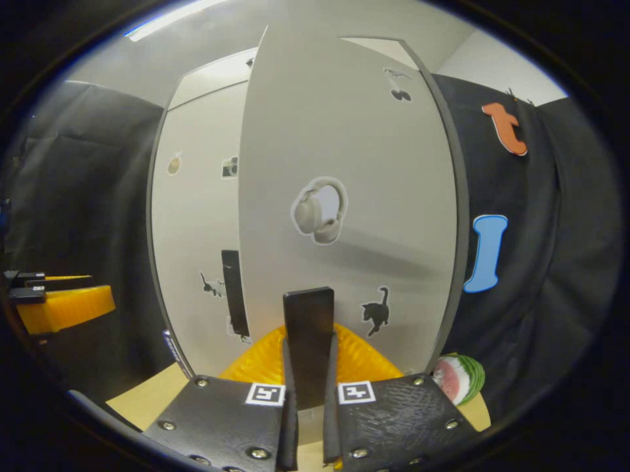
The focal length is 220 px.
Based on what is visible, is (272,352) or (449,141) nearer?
(272,352)

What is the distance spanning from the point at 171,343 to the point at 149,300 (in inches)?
10.07

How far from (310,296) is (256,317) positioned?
0.048 m

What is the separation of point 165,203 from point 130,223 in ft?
1.703

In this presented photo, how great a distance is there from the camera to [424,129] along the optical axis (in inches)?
7.28

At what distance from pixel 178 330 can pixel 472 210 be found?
88.9 cm

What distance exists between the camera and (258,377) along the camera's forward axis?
6.7 cm

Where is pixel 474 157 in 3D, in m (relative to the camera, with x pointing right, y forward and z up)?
(0.539, 0.507, 0.305)

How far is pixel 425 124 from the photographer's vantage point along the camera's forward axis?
0.185m

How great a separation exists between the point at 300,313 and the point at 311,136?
14.1 cm

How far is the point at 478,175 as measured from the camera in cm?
51.5

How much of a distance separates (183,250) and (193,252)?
0.022m

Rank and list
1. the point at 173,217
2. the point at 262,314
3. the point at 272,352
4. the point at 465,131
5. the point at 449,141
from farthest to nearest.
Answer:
the point at 465,131 > the point at 173,217 > the point at 449,141 > the point at 262,314 > the point at 272,352

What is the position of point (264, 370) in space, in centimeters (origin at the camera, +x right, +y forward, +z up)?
(-2.2, 7.3, -6.7)

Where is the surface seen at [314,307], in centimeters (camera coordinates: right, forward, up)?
(0.0, 11.5, -4.7)

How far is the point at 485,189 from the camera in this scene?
512 millimetres

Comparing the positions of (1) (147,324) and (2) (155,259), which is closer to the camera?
(2) (155,259)

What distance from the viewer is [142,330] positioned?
20.59 inches

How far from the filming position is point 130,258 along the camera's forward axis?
562 millimetres

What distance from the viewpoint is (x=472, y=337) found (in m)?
0.603

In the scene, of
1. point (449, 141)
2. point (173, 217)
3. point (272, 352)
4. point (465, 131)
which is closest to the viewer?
point (272, 352)

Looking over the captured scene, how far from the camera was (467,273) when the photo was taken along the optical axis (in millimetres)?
584

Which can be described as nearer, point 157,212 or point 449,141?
point 449,141
